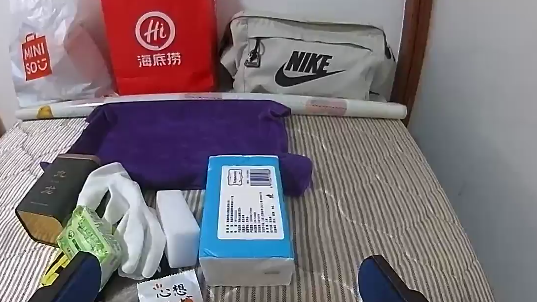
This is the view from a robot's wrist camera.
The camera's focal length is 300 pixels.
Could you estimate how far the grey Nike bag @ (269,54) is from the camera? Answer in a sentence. The z-distance from the camera to the grey Nike bag @ (269,54) is 57.3 cm.
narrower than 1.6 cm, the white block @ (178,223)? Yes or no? No
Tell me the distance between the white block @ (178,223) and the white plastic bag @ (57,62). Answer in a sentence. The straight-line distance between the white block @ (178,223) and the white plastic bag @ (57,62) is 47.9 cm.
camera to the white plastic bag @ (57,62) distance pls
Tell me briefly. The depth of the white plastic bag @ (57,62) is 54.0 cm.
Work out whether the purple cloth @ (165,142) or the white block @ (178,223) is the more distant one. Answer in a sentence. Between the purple cloth @ (165,142) and the white block @ (178,223), the one lying at greater depth is the purple cloth.
